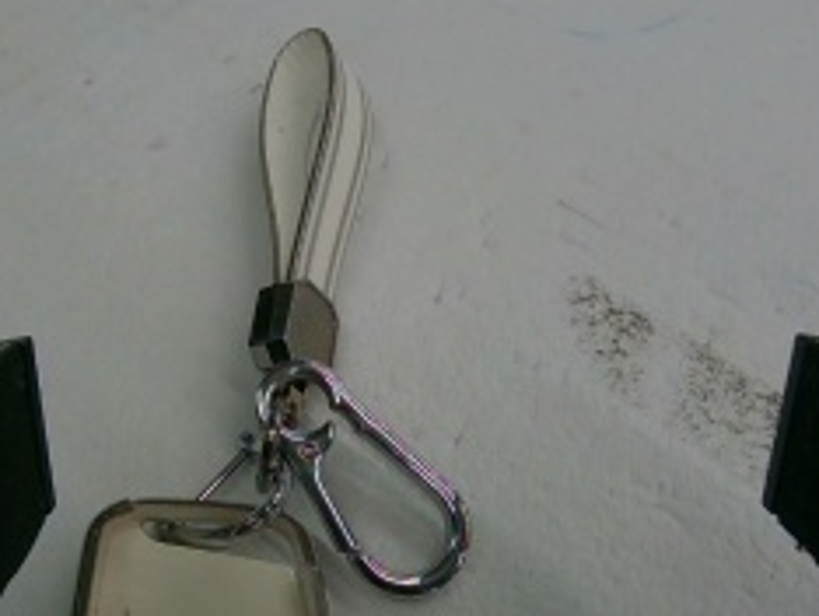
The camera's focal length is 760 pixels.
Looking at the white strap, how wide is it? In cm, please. about 2.2 centimeters
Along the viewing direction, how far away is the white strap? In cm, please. about 16.9 centimeters
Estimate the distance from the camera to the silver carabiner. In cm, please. about 12.8 centimeters
